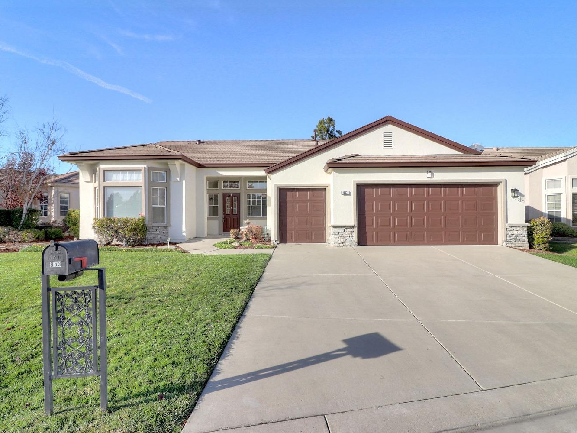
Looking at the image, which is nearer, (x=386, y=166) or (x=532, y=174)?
(x=386, y=166)

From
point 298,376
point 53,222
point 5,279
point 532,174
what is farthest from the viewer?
point 53,222

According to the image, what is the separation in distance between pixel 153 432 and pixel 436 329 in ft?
11.8

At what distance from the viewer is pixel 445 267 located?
26.1ft

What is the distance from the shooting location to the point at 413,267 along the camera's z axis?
26.5 feet

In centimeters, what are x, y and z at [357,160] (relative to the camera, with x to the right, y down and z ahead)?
(269, -214, 1174)

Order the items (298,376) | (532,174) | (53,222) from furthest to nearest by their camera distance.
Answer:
1. (53,222)
2. (532,174)
3. (298,376)

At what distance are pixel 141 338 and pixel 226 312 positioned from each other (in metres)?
1.22

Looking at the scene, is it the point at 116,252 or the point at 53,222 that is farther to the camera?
the point at 53,222

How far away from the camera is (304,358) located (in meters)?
3.48

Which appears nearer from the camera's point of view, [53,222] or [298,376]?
[298,376]

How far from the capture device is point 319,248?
11.3 metres

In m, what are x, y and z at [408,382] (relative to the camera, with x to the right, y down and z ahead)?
(1.19, 1.64, 2.98)

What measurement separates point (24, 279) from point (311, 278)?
20.2ft

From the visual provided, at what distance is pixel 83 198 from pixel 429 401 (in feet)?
49.8

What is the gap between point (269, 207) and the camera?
13972 millimetres

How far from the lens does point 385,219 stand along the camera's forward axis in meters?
11.7

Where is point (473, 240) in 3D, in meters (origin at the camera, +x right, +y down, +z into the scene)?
(7.06, 0.93, 11.43)

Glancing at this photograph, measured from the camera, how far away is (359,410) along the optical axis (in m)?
2.62

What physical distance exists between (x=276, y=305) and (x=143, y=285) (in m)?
2.91

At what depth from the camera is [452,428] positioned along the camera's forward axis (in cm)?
239

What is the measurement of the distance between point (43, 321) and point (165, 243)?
11.0 metres

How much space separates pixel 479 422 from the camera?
8.06ft
